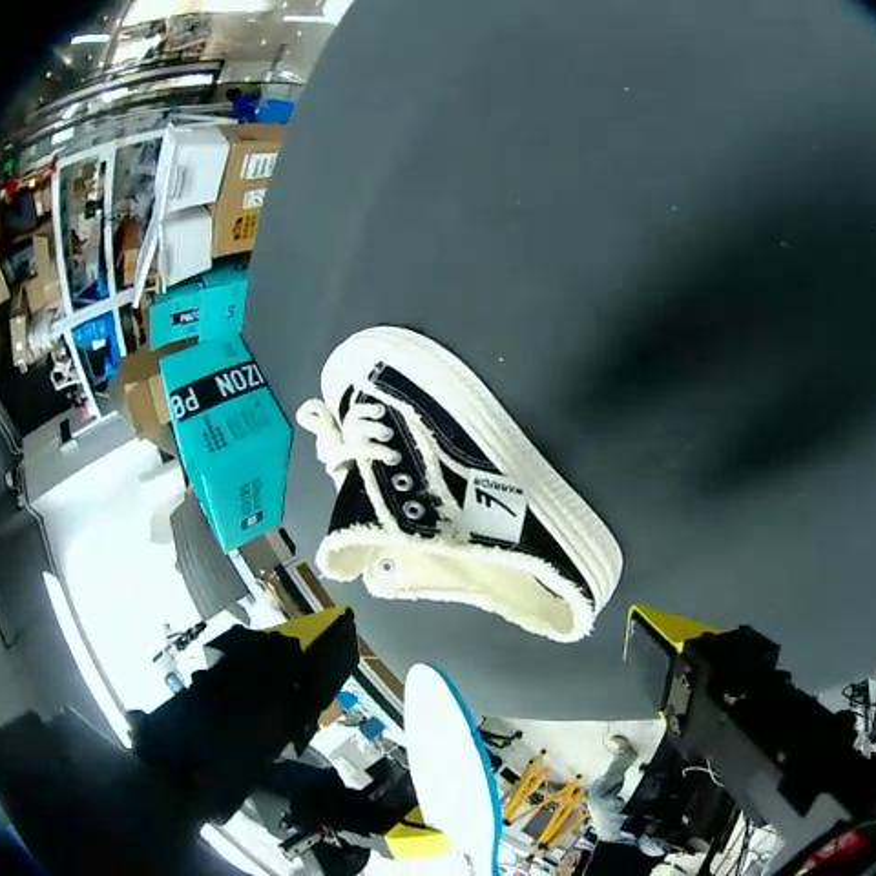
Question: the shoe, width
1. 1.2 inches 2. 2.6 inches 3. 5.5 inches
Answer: 3

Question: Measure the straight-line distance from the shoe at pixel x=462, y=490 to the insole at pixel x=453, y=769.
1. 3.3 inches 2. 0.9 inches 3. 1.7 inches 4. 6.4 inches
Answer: 4

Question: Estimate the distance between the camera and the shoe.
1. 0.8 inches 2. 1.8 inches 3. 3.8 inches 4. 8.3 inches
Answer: 4

